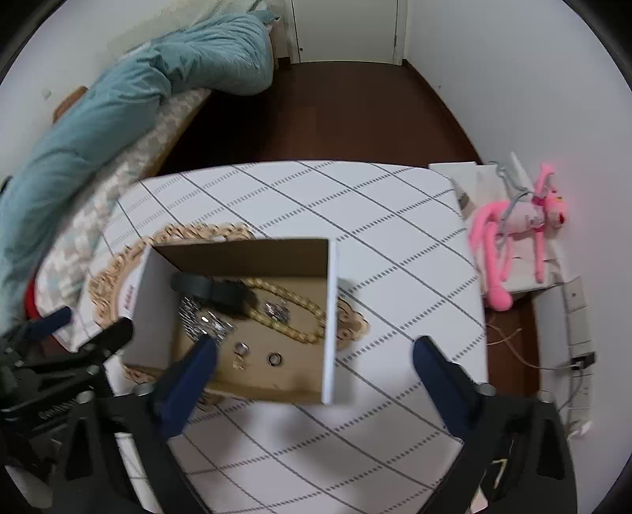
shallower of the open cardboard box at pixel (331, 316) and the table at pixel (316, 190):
open cardboard box
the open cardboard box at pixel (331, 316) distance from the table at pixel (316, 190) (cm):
19
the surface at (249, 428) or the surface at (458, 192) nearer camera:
surface at (249, 428)
